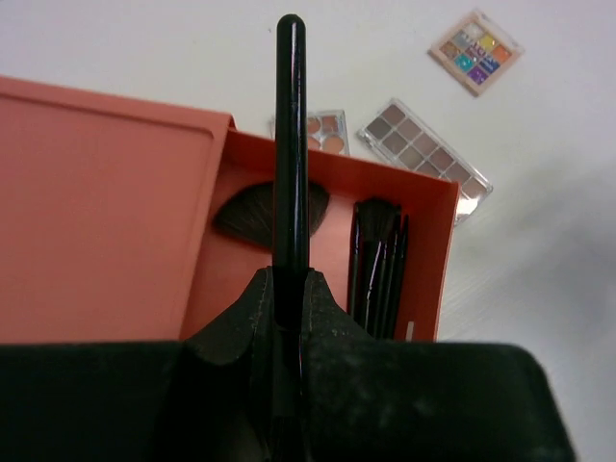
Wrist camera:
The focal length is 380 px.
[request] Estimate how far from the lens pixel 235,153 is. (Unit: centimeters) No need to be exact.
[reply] 24 centimeters.
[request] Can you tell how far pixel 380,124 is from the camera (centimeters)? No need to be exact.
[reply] 36 centimeters.
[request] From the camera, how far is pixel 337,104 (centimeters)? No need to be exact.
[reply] 37 centimeters.
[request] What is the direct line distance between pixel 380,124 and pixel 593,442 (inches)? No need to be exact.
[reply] 13 inches.
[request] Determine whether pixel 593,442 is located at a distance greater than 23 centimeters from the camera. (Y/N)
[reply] Y.
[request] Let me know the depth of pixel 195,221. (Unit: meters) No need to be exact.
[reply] 0.19 meters.
